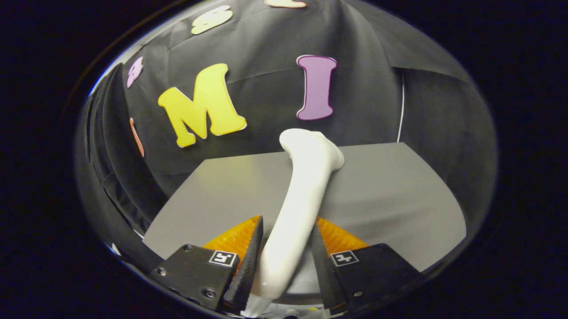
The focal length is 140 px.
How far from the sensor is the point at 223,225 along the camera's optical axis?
0.15 metres

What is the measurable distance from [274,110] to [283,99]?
0.170ft

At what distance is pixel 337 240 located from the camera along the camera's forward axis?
90 millimetres

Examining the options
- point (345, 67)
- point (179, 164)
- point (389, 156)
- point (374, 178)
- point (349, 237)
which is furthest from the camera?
point (179, 164)

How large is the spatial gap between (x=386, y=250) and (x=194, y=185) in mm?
307

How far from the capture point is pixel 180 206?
0.595ft

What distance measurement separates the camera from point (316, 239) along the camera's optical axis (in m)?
0.10

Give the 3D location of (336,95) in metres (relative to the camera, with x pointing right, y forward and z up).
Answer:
(0.158, 0.403, 0.246)

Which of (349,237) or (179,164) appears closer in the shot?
(349,237)

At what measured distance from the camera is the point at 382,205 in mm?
135

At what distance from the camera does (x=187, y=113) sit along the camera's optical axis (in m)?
0.42

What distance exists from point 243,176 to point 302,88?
35.8 centimetres

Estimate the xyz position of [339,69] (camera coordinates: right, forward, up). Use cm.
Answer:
(16.3, 33.7, 33.6)

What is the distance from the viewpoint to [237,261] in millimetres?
63

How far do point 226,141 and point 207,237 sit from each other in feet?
1.49

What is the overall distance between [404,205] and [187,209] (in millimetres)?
311

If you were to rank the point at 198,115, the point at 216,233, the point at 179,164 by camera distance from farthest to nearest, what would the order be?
the point at 179,164, the point at 198,115, the point at 216,233

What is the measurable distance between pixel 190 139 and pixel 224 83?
29.8 centimetres

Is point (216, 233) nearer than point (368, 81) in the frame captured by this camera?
Yes

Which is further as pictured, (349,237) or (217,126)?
(217,126)

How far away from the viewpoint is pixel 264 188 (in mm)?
202

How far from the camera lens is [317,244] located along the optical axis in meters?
0.10

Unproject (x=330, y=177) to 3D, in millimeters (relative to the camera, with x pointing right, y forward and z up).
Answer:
(61, 199, -26)
